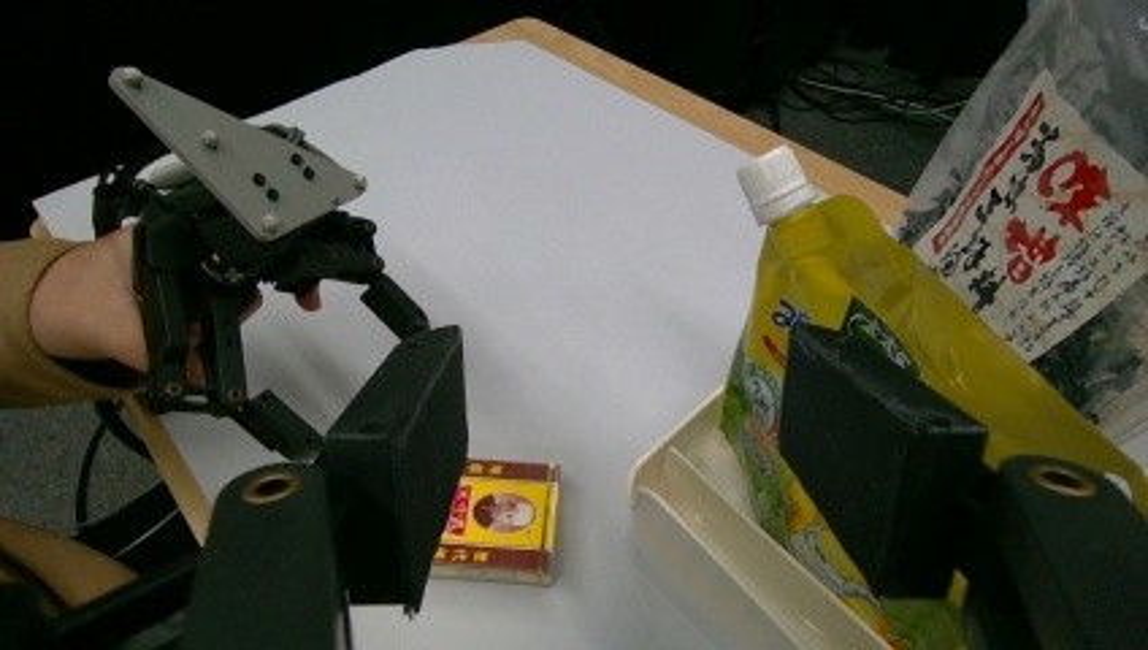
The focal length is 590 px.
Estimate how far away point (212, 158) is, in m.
0.214
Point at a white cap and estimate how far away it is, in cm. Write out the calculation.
Location: (778, 190)
Edges: (761, 156), (789, 211)
Size in the image = √((789 − 761)² + (211 − 156)²) = 62 px
Physical size ≈ 2.1 cm
Depth = focal length × physical size / size in the image = 590 × 2.1 / 62 = 20.0 cm
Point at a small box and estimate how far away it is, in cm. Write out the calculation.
Location: (499, 534)
Edges: (492, 578), (501, 462)
Size in the image = √((501 − 492)² + (578 − 462)²) = 116 px
Physical size ≈ 6.0 cm
Depth = focal length × physical size / size in the image = 590 × 6.0 / 116 = 30.5 cm
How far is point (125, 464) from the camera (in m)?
1.074
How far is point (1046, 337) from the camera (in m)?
0.219
